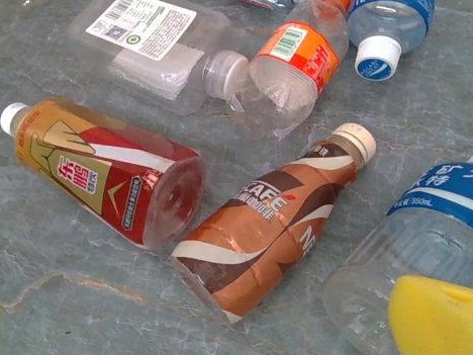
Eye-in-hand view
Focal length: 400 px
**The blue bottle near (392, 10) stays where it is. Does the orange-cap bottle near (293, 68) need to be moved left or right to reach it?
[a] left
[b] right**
b

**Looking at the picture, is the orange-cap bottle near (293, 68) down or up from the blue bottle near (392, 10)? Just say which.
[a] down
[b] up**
a

